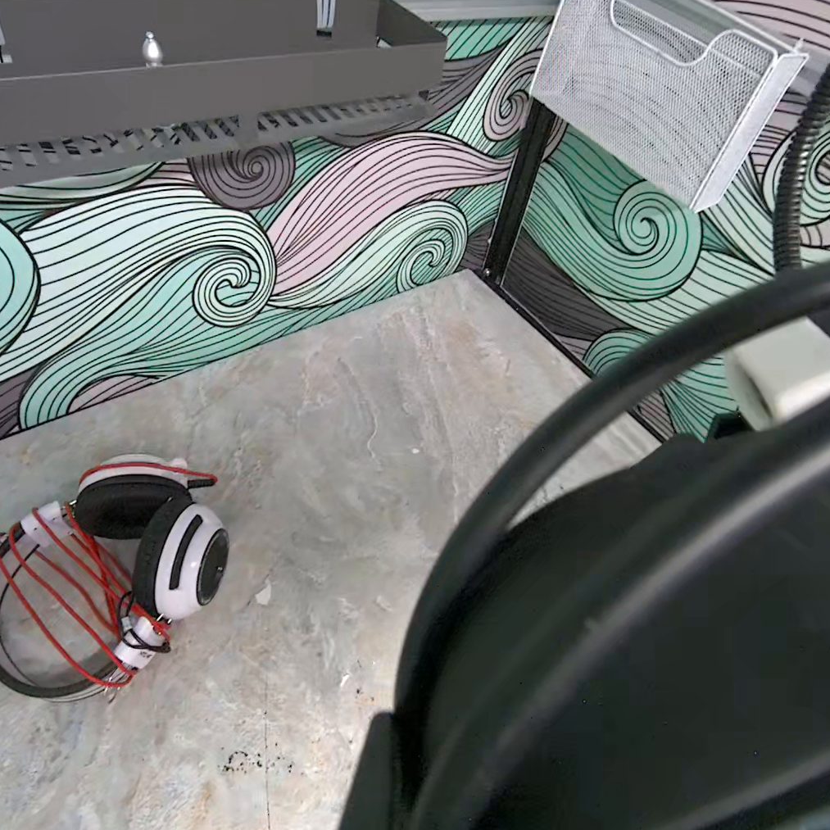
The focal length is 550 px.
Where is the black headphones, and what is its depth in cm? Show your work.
Pixel: (133, 497)
Opposite edges: (53, 502), (156, 652)
Size in the image = sqrt((156 - 53)^2 + (652 - 502)^2) = 182 px
Physical size ≈ 16.8 cm
Distance from the camera = focal length * physical size / size in the image = 550 * 16.8 / 182 = 50.8 cm
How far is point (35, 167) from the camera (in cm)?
36.4
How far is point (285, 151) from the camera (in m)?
0.64
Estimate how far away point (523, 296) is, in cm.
99.4
